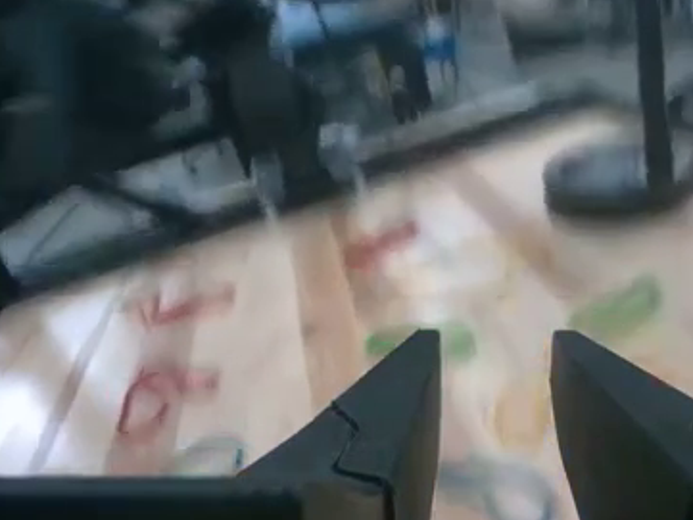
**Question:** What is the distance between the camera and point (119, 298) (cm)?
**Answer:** 66.5cm

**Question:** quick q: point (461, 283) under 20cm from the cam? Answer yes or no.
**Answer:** no

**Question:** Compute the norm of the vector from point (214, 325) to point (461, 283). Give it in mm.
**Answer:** 212mm

